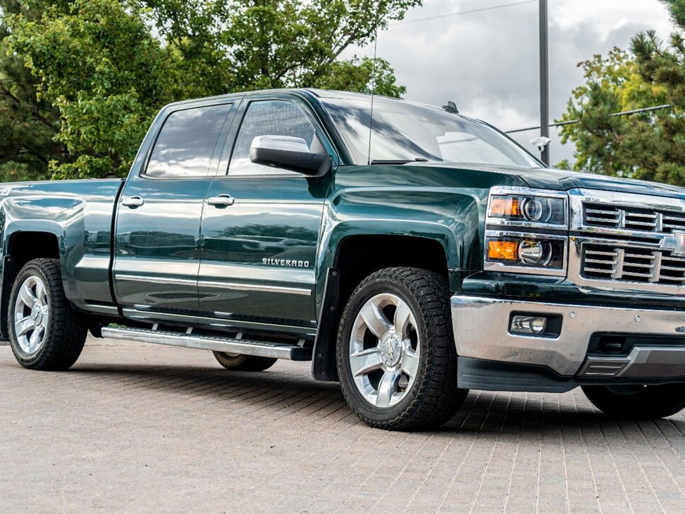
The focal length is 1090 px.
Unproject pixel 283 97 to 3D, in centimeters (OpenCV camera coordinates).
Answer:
(-40, -110, 747)

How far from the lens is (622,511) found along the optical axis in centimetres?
430

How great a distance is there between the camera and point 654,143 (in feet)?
64.5

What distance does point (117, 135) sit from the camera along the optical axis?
19.7 meters

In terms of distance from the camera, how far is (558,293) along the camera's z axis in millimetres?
5601

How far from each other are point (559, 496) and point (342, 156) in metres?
2.88

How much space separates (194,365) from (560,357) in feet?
19.5

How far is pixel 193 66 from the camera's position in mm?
21701

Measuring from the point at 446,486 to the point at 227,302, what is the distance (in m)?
2.92

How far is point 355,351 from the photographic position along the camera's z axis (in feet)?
20.7

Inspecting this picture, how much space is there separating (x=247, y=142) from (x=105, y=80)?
13.5m

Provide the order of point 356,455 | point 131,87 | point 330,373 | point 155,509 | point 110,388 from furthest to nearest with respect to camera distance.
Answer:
point 131,87 > point 110,388 > point 330,373 > point 356,455 > point 155,509

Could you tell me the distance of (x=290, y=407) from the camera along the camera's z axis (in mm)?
7305

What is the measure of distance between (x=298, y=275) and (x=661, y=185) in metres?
2.22

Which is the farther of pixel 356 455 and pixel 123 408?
pixel 123 408

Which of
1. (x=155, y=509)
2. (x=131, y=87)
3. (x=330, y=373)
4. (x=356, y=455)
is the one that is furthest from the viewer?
(x=131, y=87)

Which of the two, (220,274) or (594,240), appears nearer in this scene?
(594,240)

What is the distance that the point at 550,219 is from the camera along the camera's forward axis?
5656mm

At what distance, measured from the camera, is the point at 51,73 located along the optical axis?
20640 millimetres

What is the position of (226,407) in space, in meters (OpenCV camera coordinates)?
(-0.77, 1.00, 7.22)

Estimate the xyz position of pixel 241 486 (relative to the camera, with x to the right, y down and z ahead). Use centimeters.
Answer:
(-43, 97, 461)

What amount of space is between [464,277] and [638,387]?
2.10 m

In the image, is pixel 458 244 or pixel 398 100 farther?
pixel 398 100
